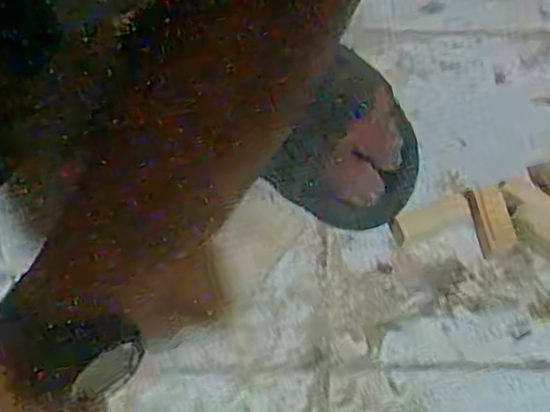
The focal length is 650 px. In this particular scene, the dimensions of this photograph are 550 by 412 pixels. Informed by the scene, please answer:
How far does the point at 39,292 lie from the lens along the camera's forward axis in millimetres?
365

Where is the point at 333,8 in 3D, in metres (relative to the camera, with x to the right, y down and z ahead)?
(0.024, -0.080, 0.266)

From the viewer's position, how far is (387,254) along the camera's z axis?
1.446 ft

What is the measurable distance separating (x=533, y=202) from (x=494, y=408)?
0.482 ft

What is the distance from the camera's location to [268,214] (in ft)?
1.498

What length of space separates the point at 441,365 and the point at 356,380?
55 mm

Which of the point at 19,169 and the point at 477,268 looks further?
the point at 477,268

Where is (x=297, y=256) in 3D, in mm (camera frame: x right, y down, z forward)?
(16, 35, 442)

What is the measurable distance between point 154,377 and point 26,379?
0.075 meters

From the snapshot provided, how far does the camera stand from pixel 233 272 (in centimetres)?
43.9

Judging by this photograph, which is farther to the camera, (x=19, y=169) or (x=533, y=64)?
(x=533, y=64)

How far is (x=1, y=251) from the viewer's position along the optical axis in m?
0.460

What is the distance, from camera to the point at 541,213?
438 mm

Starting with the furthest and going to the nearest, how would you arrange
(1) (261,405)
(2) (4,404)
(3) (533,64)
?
(3) (533,64)
(1) (261,405)
(2) (4,404)

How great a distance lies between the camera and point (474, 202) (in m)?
0.451

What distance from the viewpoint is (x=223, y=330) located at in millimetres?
419

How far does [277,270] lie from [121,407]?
12.8cm

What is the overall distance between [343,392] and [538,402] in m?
0.119

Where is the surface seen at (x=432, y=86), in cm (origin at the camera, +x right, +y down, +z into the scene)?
(13.1, -9.9, 53.7)

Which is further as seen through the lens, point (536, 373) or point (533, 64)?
point (533, 64)

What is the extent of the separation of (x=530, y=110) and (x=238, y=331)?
11.61 inches

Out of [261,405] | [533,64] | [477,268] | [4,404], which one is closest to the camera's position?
[4,404]

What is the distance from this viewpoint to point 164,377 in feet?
1.322
